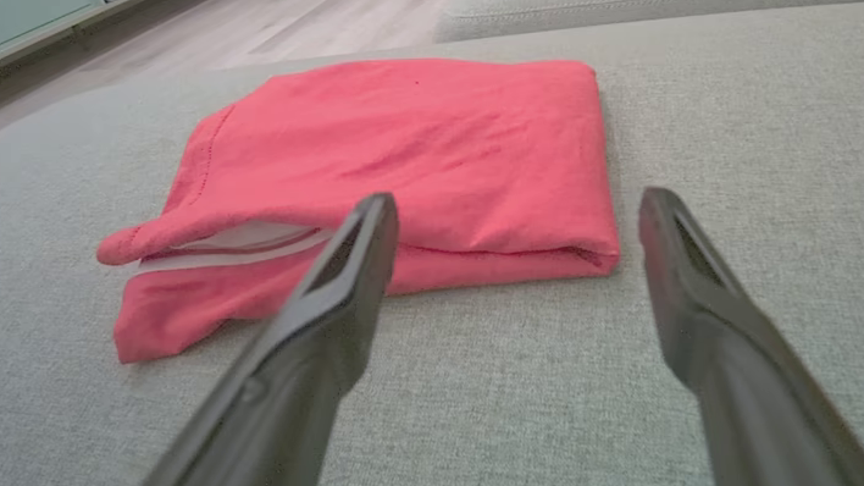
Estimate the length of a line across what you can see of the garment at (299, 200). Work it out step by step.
Actual size: about 21.5 cm
Edges: (107, 237), (604, 144)
Apparent size = sqrt((604 - 107)^2 + (237 - 144)^2) = 506 px
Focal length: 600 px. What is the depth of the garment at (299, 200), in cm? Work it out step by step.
Depth = focal length * actual size / apparent size = 600 * 21.5 / 506 = 25.5 cm
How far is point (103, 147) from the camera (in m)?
0.427
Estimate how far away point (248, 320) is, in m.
0.243
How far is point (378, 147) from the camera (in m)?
0.268
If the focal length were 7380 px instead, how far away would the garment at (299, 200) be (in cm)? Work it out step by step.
Depth = focal length * actual size / apparent size = 7380 * 21.5 / 506 = 313.6 cm
